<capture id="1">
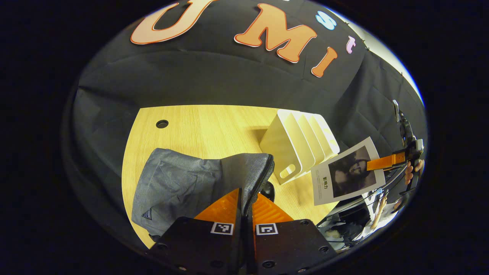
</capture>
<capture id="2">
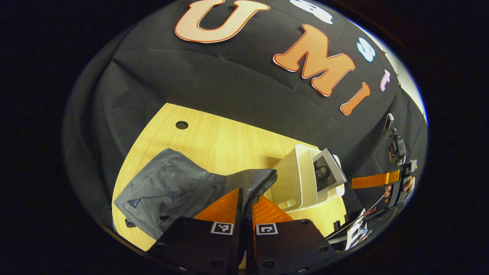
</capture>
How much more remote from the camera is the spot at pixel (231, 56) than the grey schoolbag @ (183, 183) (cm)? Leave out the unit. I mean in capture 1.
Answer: 9.7
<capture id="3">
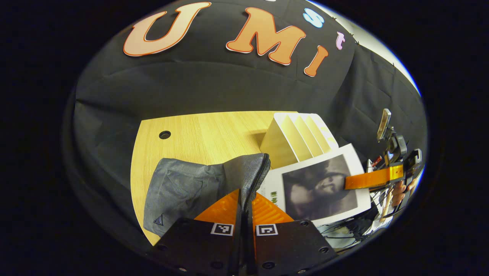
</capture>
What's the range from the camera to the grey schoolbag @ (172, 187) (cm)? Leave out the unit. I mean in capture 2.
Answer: 28.4
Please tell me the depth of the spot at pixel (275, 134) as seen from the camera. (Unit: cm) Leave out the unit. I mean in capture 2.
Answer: 76.7
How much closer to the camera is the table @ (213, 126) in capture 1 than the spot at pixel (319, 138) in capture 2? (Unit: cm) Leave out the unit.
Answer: 29.8
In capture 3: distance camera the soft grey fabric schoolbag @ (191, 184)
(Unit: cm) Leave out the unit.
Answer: 33.3
